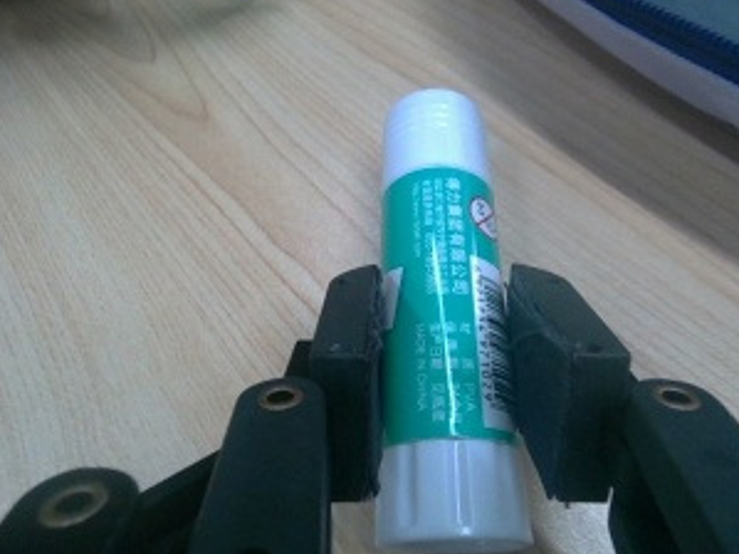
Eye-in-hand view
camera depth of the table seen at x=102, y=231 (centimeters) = 15.0
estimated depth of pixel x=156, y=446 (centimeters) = 11.6
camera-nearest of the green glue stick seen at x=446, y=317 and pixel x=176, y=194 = green glue stick seen at x=446, y=317
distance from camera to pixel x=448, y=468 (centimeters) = 7.5
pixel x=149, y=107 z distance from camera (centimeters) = 17.6
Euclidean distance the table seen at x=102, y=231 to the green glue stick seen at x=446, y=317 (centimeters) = 10.8
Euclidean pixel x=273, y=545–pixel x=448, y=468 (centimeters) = 3.3
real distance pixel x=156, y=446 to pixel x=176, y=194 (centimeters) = 7.1
